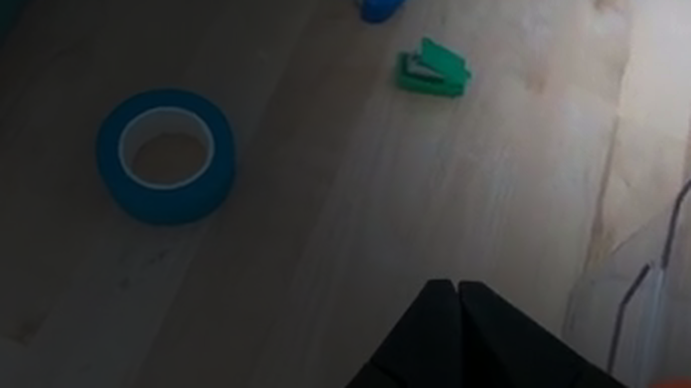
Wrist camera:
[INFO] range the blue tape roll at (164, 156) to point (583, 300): 22.4 cm
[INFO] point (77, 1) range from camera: 35.7 cm
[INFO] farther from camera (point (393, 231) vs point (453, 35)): Point (453, 35)
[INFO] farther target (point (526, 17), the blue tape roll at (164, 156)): Point (526, 17)
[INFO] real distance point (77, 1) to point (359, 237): 19.8 cm
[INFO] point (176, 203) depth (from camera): 30.2 cm
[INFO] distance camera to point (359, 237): 32.9 cm
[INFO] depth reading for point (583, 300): 33.2 cm
